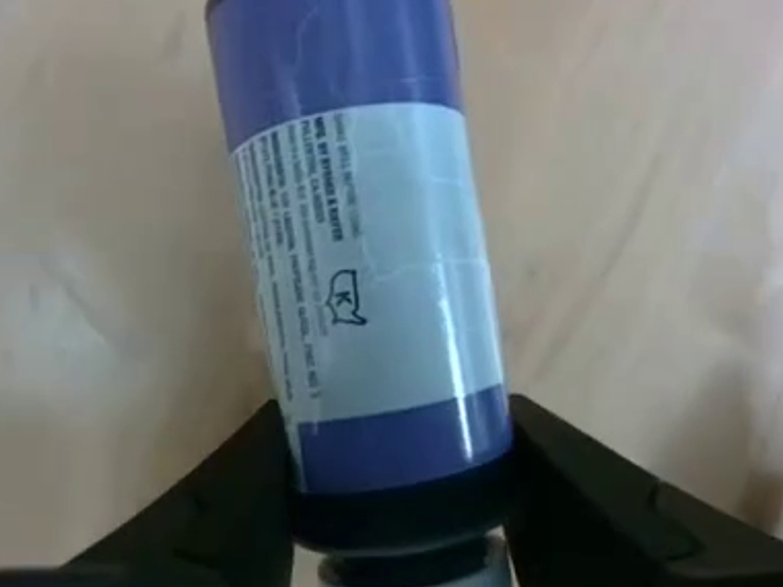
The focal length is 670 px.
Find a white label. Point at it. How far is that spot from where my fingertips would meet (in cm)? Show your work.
Where the fingertips would meet: at (413, 434), depth ≈ 10.9 cm
White label: at (357, 174), depth ≈ 8.0 cm
Ahead = object depth − fingertip depth = 8.0 − 10.9 = -2.9 cm
Right of the fingertips ≈ -1.0 cm
Down from the fingertips ≈ -3.6 cm
Straight-line distance = √(ahead² + right² + down²) = √((-2.9)² + (-1.0)² + (-3.6)²) = 4.7 cm
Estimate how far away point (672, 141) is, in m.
0.145
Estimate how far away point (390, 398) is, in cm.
8.1
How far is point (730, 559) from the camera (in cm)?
5.8
